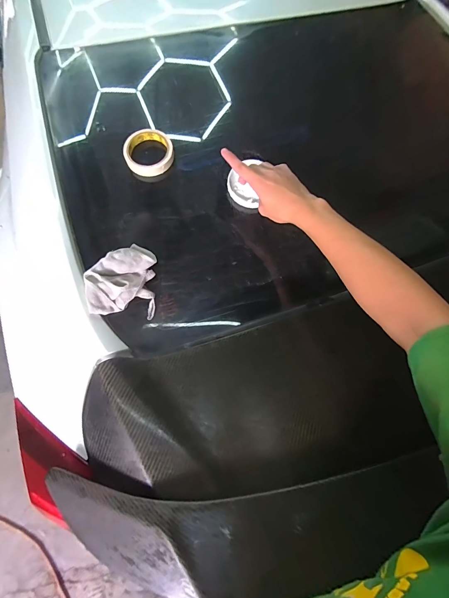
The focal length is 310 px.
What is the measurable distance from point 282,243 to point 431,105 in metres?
0.992

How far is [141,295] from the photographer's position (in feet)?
1.754

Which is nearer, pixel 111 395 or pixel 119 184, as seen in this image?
pixel 111 395

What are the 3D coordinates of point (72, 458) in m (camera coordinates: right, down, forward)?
(-0.251, 0.263, 0.507)

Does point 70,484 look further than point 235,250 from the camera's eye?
No

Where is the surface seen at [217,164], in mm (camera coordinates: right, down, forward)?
(-13, -260, 594)

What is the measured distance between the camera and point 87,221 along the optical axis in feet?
1.909

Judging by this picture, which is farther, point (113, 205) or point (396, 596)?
point (113, 205)

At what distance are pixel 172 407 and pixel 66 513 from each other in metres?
0.202

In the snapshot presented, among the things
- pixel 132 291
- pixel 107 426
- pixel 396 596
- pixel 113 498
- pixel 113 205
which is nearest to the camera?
pixel 396 596

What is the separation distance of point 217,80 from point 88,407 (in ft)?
5.403

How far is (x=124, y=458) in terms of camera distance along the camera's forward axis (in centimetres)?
45.4

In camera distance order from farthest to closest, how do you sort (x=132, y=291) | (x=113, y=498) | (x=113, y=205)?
(x=113, y=205) → (x=132, y=291) → (x=113, y=498)

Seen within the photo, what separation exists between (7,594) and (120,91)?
1.864 m

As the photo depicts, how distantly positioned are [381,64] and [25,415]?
64.36 inches

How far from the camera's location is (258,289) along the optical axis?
1.858 feet

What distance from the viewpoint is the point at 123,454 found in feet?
1.495

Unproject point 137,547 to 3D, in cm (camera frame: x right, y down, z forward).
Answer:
(-11.3, 32.1, 39.7)

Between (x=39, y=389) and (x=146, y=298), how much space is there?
315mm

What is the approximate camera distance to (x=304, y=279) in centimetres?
56.7

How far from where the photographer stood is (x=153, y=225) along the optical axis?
0.570 metres

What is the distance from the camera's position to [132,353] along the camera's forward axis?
0.528 meters

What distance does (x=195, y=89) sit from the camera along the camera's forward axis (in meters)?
1.506
